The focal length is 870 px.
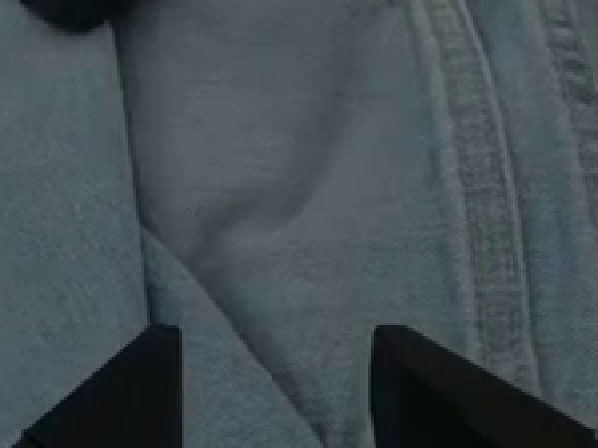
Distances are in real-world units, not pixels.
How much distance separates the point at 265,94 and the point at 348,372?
0.234ft

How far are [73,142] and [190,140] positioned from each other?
2.9 cm

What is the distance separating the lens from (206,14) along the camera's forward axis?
0.22 meters

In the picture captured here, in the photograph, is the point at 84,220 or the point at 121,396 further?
the point at 84,220

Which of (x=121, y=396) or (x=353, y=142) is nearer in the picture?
(x=121, y=396)

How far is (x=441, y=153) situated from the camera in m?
0.20

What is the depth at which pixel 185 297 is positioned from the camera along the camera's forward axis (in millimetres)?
192

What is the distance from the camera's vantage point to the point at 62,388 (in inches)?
7.23

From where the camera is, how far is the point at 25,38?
0.20 meters

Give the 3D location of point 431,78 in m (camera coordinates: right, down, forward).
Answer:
(0.031, -0.035, 0.214)

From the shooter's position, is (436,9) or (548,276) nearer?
(548,276)

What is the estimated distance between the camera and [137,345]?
0.320 feet

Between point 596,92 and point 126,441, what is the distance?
169mm

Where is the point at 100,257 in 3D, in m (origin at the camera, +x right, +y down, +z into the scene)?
(-0.045, 0.007, 0.191)

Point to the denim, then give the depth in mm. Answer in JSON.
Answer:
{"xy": [404, 153], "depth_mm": 206}

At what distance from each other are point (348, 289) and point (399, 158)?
0.112 feet

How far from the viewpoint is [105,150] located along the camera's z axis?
19.8 centimetres

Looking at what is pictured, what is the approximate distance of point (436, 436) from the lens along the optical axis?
0.281 ft
